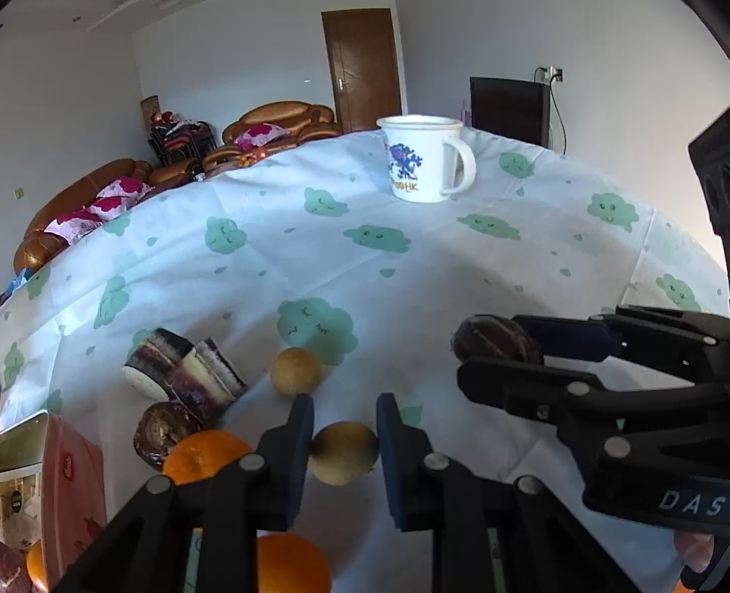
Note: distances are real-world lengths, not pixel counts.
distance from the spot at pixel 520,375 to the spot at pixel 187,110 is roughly 4670 millimeters
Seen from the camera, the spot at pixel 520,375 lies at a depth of 93 millimeters.
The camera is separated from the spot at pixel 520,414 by 90 millimeters.
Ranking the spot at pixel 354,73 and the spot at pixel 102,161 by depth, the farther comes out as the spot at pixel 354,73.
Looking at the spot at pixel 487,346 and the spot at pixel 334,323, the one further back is the spot at pixel 334,323.
